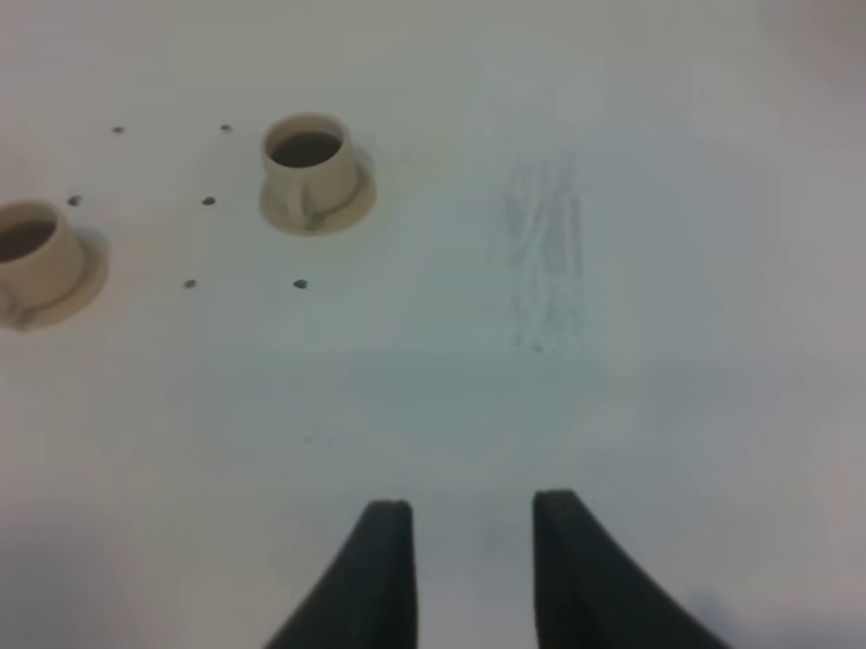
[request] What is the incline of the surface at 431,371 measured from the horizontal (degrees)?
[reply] 0°
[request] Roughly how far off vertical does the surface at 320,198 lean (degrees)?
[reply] 1°
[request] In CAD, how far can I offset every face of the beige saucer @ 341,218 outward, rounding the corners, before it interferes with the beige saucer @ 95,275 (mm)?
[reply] 94 millimeters
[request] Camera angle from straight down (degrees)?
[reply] 39°
